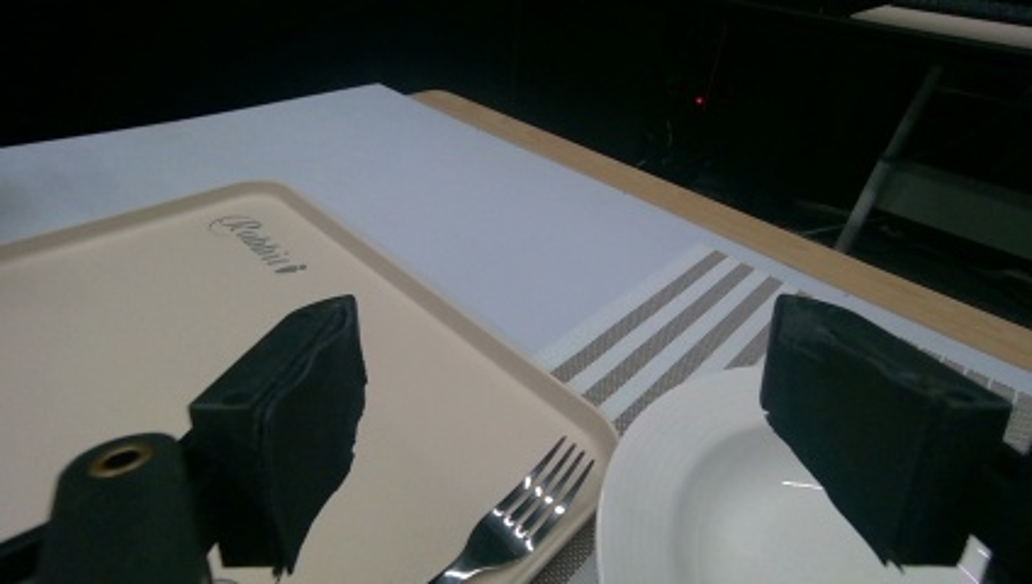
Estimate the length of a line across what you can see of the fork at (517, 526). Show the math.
Physical size: about 2.3 cm
Edge pixels: (497, 506), (536, 546)
Size in the image = sqrt((536 - 497)^2 + (546 - 506)^2) = 56 px
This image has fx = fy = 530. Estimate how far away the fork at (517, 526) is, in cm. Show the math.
Distance from the camera = focal length * physical size / size in the image = 530 * 2.3 / 56 = 21.8 cm
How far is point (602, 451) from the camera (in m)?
0.25
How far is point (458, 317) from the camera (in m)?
0.32
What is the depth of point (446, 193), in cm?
46.7
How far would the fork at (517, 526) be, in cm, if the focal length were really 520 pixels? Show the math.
Distance from the camera = focal length * physical size / size in the image = 520 * 2.3 / 56 = 21.4 cm
